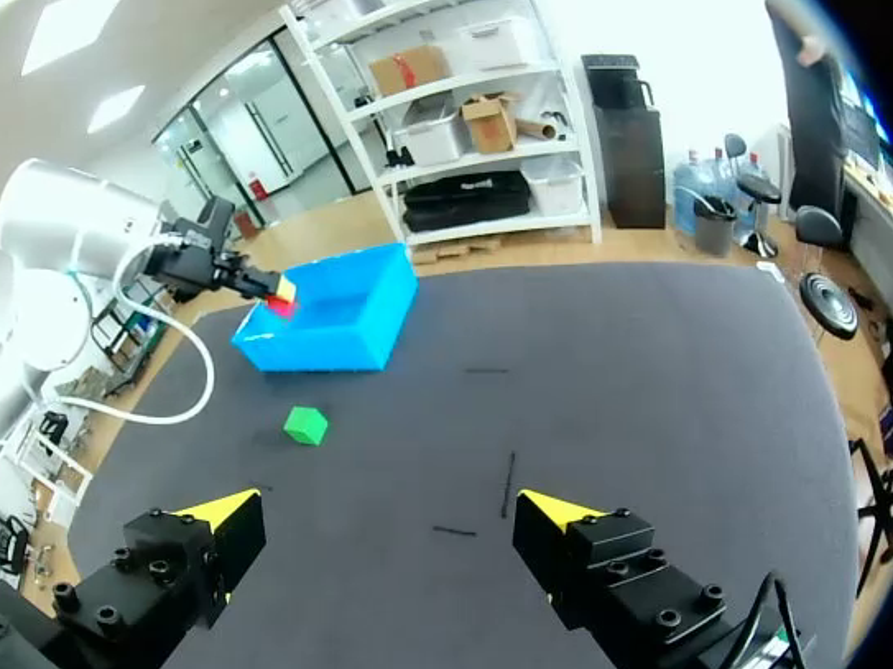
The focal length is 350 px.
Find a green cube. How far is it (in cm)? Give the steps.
Position in the image: (305, 424)
Endpoints: (288, 416), (325, 435)
Size in the image = sqrt((325 - 288)^2 + (435 - 416)^2) = 42 px
Real size ≈ 4.6 cm
Distance from the camera = focal length * real size / size in the image = 350 * 4.6 / 42 = 38.3 cm
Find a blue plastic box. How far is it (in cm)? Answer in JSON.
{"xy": [356, 296], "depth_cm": 52.9}
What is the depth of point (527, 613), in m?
0.190
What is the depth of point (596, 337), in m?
0.317
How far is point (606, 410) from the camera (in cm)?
26.7
